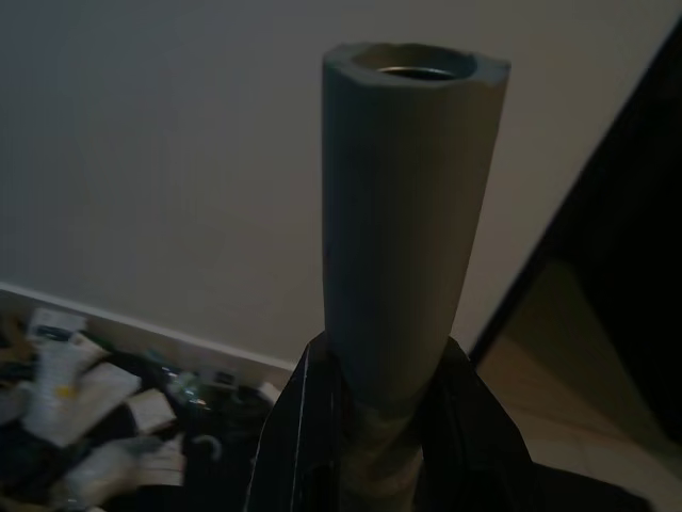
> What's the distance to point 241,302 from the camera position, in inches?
30.9 in
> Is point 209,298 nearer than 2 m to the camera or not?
yes
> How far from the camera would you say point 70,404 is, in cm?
73.9 cm
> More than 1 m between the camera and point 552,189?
no
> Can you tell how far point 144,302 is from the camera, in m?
0.815 m
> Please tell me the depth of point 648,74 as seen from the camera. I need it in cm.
53.9 cm
